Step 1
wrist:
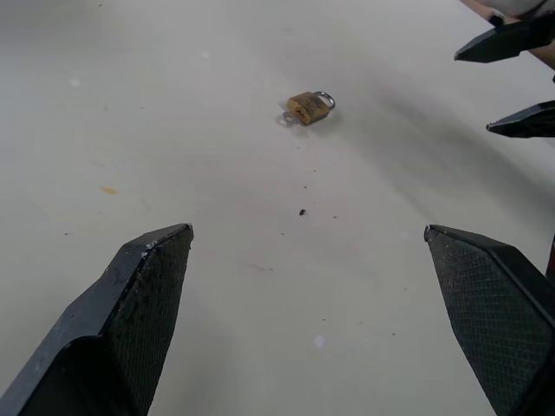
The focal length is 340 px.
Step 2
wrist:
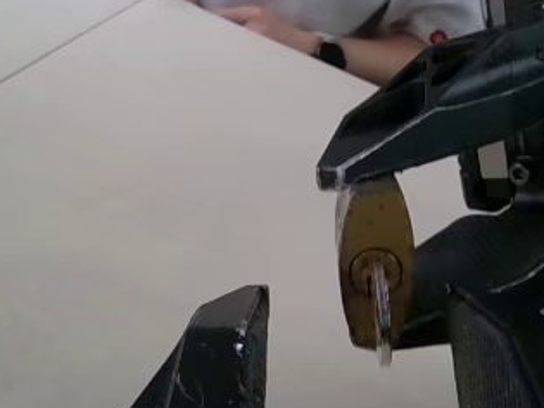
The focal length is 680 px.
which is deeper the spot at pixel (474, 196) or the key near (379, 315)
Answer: the spot at pixel (474, 196)
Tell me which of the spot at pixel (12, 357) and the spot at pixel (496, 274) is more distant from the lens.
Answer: the spot at pixel (12, 357)
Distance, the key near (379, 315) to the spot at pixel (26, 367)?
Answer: 16.7 centimeters
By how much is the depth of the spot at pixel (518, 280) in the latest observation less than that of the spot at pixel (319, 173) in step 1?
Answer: 7.2 centimeters
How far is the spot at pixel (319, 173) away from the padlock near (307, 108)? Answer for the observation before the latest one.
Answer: 4.8 centimeters
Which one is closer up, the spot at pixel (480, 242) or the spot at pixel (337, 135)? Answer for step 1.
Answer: the spot at pixel (480, 242)
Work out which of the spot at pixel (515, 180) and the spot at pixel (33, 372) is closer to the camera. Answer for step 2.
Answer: the spot at pixel (515, 180)
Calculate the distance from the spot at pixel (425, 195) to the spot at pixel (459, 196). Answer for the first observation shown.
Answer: 3.3 centimeters
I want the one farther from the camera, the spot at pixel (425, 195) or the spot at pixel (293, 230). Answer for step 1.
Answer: the spot at pixel (425, 195)
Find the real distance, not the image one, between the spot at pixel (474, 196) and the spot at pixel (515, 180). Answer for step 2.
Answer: 1.4 centimeters
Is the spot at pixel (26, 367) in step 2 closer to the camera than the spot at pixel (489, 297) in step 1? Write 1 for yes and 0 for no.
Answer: 0
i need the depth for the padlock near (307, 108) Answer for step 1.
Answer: 21.6 centimeters
